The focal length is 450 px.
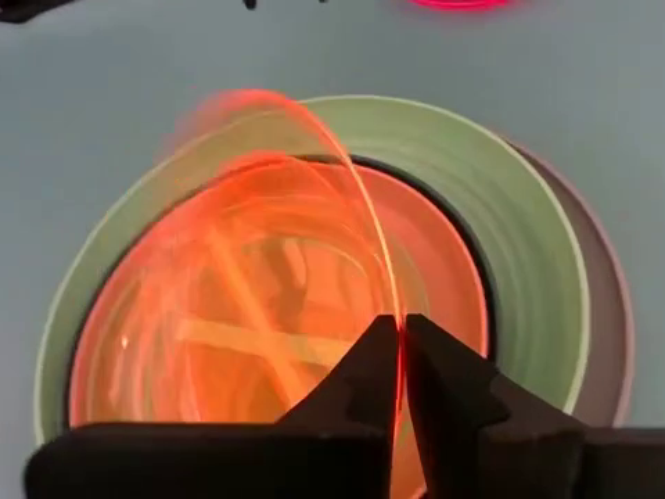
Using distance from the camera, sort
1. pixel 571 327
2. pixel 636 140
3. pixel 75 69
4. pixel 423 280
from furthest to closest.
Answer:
pixel 75 69, pixel 636 140, pixel 423 280, pixel 571 327

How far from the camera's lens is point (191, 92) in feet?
1.245

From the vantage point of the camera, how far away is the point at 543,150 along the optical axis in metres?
0.260

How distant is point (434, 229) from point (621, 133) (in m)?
0.143

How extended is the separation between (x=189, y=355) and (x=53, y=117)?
31.7 cm

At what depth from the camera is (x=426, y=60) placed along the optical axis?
1.086 ft

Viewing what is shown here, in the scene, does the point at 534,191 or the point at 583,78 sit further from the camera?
the point at 583,78

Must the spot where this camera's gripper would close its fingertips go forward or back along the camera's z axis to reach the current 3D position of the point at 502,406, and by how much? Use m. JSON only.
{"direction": "back", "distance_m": 0.047}

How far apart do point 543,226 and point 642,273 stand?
0.177 ft

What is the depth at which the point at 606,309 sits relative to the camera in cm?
18.3

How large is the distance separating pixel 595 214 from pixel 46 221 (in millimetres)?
359

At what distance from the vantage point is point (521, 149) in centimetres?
26.2

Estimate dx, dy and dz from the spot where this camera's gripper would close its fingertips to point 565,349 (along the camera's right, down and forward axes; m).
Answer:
(0.073, 0.018, 0.055)

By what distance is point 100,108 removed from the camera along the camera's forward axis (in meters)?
0.398

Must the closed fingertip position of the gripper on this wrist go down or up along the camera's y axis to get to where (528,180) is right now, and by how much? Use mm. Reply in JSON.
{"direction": "up", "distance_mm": 54}

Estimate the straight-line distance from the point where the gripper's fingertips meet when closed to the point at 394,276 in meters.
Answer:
0.100

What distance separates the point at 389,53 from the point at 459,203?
171 mm

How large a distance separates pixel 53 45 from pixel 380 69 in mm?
372

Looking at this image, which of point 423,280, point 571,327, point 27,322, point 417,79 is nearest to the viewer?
point 571,327

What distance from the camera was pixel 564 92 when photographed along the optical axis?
0.282 m

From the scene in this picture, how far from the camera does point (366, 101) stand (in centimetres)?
26.8

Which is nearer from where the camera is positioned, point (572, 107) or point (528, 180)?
point (528, 180)

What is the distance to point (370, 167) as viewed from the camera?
0.234m

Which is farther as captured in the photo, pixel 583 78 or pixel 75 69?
pixel 75 69

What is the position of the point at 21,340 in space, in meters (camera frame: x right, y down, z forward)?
(-0.186, 0.054, 0.276)

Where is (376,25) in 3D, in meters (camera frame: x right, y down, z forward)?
(0.037, -0.185, 0.371)

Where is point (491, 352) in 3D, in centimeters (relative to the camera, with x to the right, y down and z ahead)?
(6.0, 3.9, 16.6)
